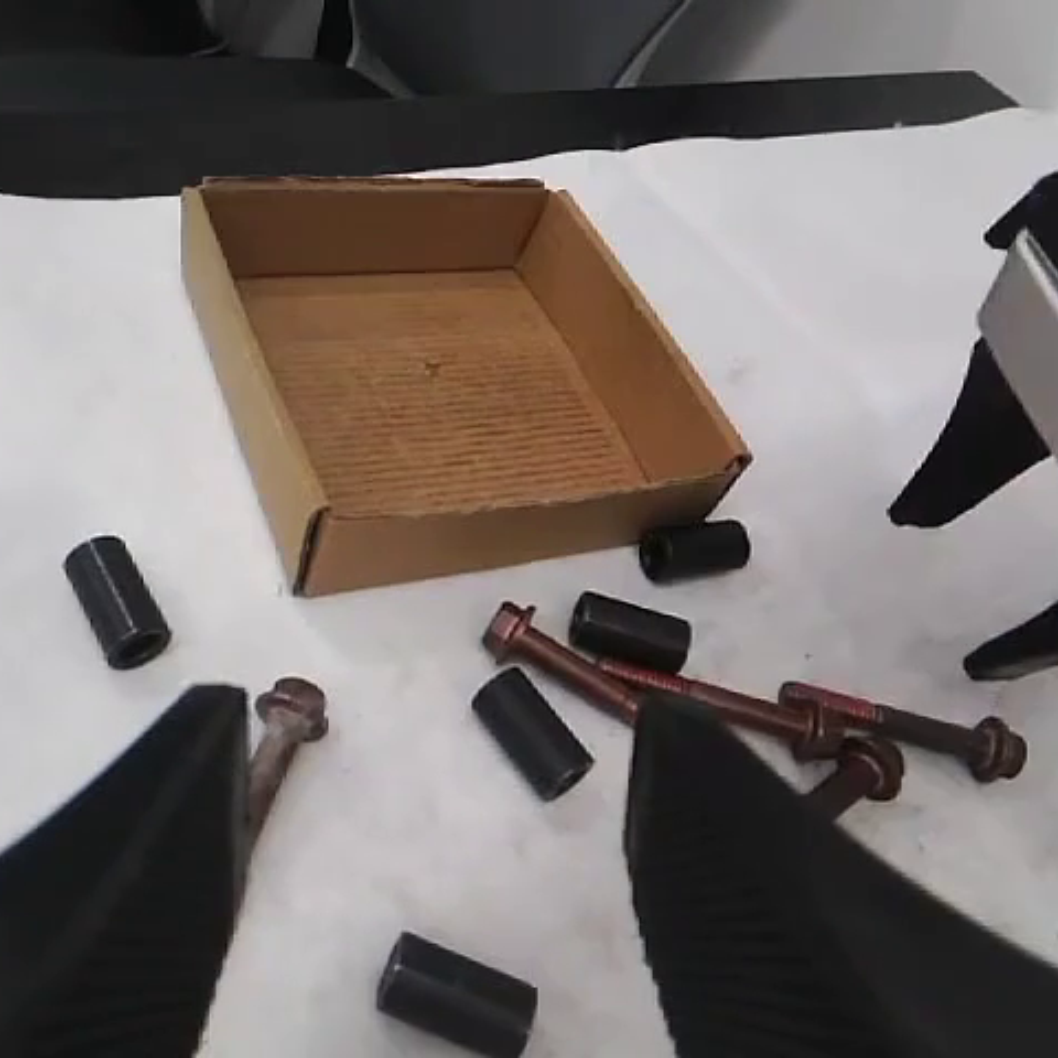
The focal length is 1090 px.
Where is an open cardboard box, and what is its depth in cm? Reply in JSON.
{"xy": [448, 395], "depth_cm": 39.9}
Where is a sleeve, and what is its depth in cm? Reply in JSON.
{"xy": [461, 992], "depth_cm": 24.4}
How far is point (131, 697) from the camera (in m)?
0.287
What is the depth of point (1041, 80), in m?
0.755
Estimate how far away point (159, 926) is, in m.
0.088
